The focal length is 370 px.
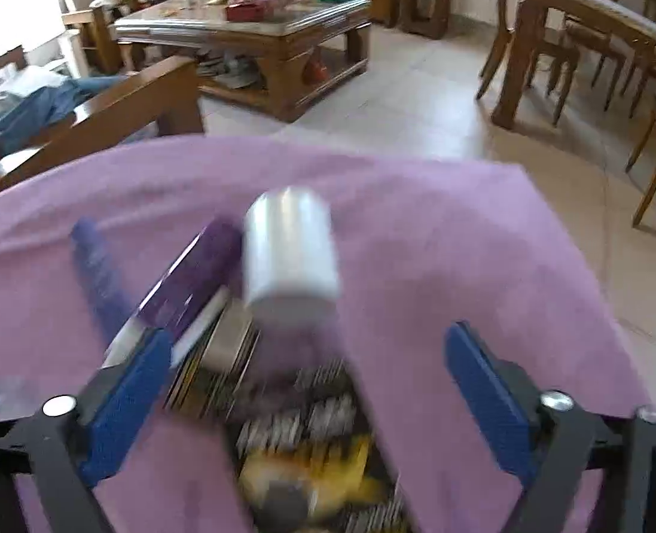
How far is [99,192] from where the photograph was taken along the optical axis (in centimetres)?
22.3

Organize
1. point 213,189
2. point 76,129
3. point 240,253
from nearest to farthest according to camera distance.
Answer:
point 240,253 → point 213,189 → point 76,129

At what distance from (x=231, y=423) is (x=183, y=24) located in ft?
6.407

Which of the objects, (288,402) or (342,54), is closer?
(288,402)

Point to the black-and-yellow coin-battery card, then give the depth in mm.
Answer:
(323, 464), 123 mm

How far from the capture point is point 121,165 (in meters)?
0.240

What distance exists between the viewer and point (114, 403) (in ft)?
0.231

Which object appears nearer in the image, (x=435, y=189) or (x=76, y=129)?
(x=435, y=189)

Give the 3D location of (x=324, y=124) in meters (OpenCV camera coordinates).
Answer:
(-0.013, -0.637, 1.578)

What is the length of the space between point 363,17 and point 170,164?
1.909 metres

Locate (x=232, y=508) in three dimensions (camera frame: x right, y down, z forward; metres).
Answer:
(-0.036, 0.096, 0.119)

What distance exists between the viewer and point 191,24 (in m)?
1.435

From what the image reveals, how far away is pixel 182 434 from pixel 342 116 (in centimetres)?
168.1

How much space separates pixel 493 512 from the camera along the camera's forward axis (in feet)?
0.376

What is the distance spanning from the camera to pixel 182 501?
0.385ft

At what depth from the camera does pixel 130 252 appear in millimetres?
191

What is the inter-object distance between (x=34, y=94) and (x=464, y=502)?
37.20 inches

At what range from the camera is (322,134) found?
1526 mm
